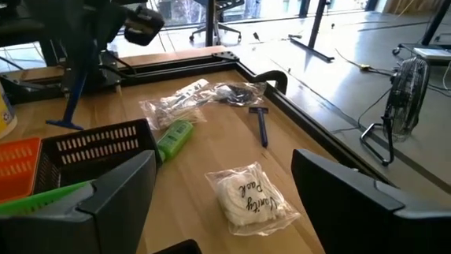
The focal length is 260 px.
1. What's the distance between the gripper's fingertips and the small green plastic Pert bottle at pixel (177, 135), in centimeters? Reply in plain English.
About 32.2 cm from the small green plastic Pert bottle at pixel (177, 135).
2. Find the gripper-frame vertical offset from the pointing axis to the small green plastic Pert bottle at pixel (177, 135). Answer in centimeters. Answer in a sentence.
The gripper's vertical error to the small green plastic Pert bottle at pixel (177, 135), expressed in its own frame, is 12.7 cm down.
